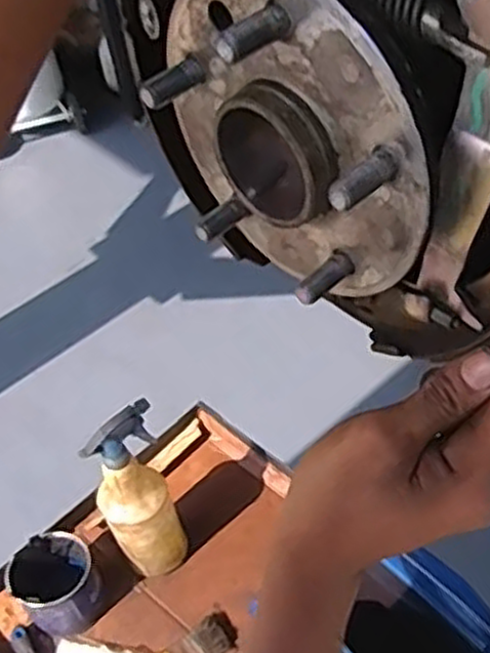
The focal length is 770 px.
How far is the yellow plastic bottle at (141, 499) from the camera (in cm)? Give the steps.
Endpoints: (113, 415), (161, 577)
Real size ≈ 20.6 cm
Size in the image = sqrt((161 - 113)^2 + (577 - 415)^2) = 169 px
Distance = focal length * real size / size in the image = 770 * 20.6 / 169 = 93.9 cm
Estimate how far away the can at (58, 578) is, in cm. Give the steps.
Endpoints: (55, 531), (55, 637)
Real size ≈ 13.6 cm
Size in the image = 637 - 531 = 106 px
Distance = focal length * real size / size in the image = 770 * 13.6 / 106 = 98.8 cm
